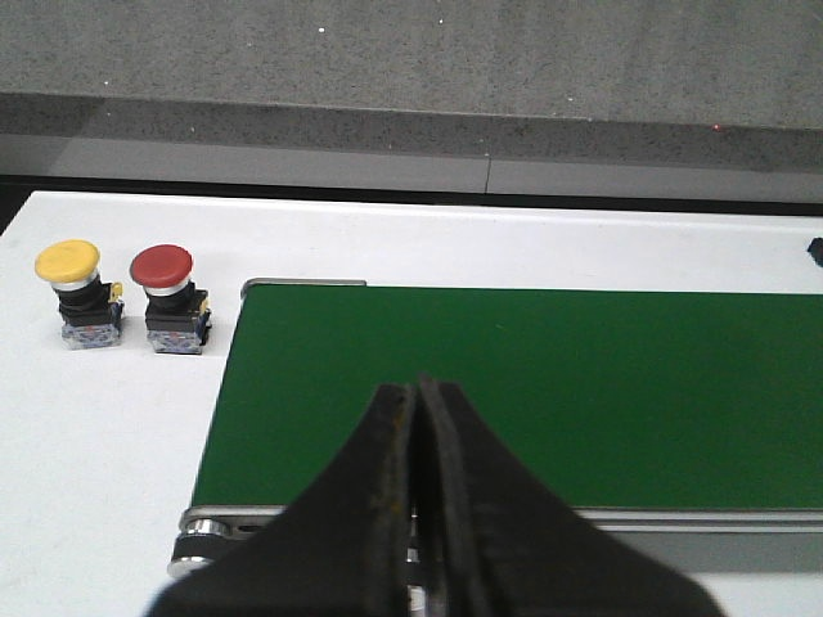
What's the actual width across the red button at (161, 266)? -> 37 millimetres
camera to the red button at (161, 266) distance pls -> 407 millimetres
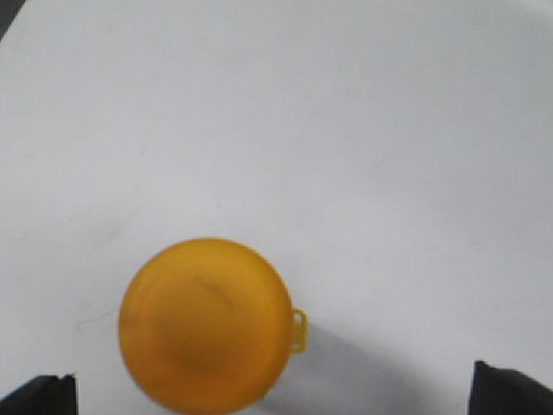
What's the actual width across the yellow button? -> 38 millimetres
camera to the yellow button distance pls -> 131 millimetres
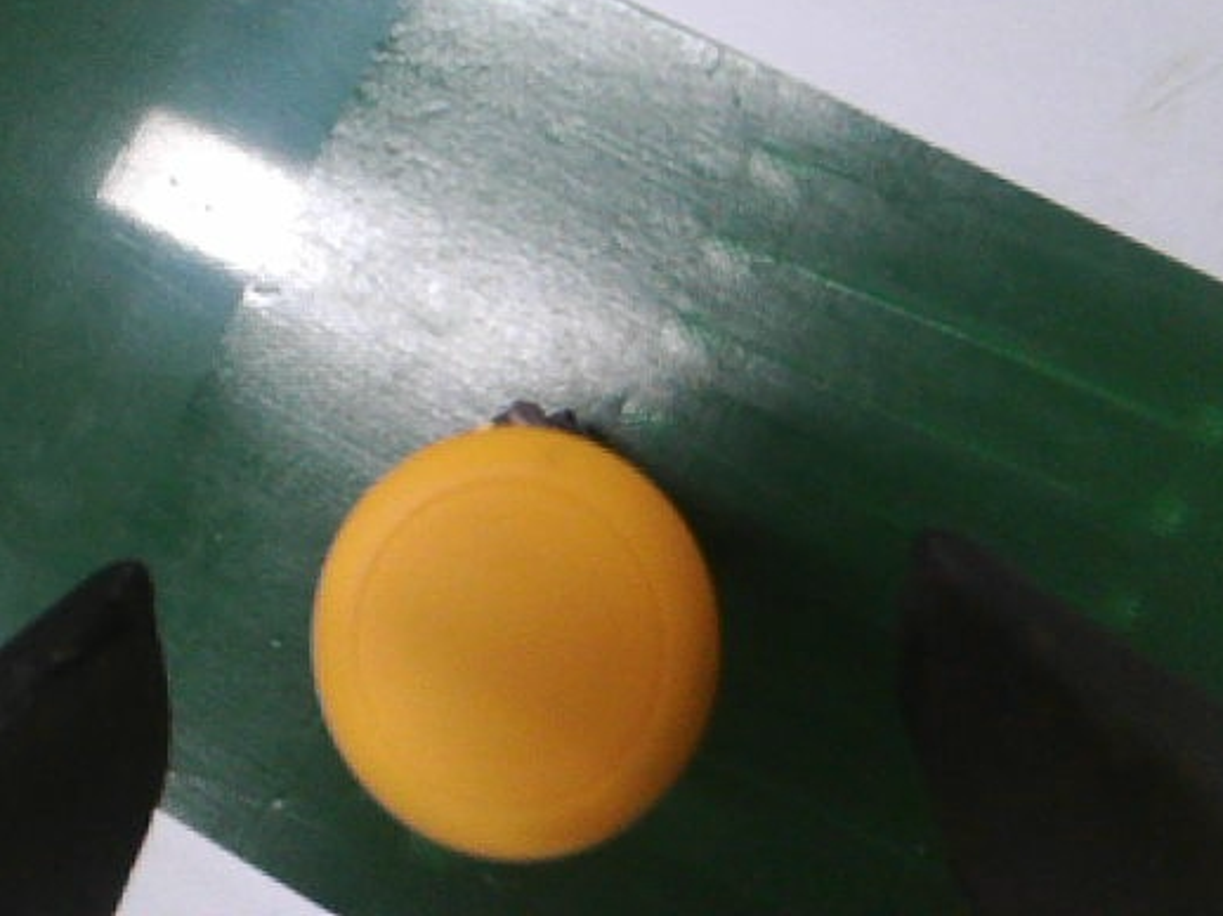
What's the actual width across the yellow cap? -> 39 millimetres
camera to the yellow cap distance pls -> 109 millimetres
